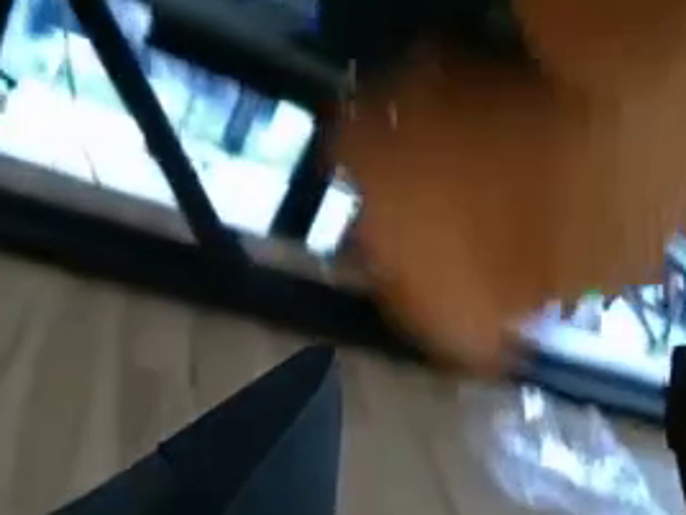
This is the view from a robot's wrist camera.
Query: What's the distance from my viewpoint to point x=500, y=508? (Unit: inches) Format: JSON
Result: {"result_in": 22}
Query: Between point x=287, y=462 and point x=656, y=454, how far is it? (Unit: inches) Format: JSON
Result: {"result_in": 28}
Query: Is point x=344, y=498 nearer to the point the photo was taken from than point x=656, y=454? Format: JSON
Result: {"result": true}
